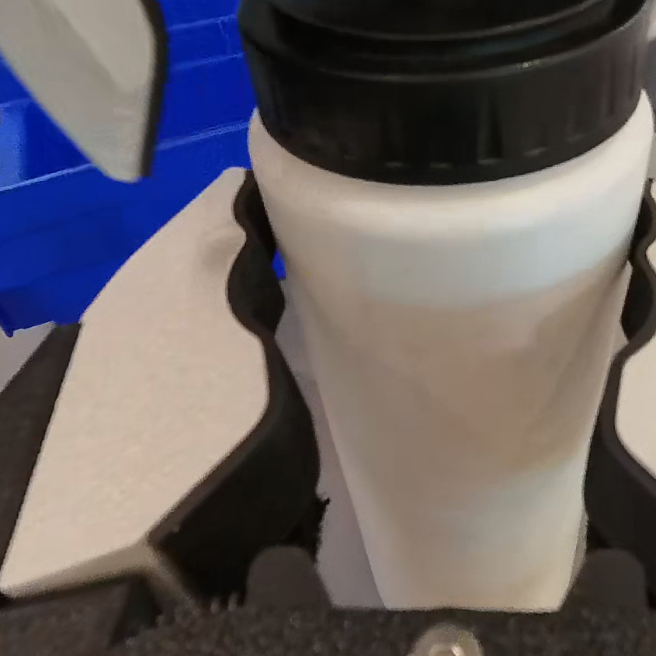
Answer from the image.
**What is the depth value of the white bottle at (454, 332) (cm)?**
Around 9.9 cm

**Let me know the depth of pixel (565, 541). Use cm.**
Around 16.1 cm

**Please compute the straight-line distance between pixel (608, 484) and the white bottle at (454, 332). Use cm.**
Around 3.6 cm

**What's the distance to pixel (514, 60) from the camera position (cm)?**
Around 7.0 cm

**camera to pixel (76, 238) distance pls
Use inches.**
Around 11.4 in

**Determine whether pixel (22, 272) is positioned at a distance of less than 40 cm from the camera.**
Yes

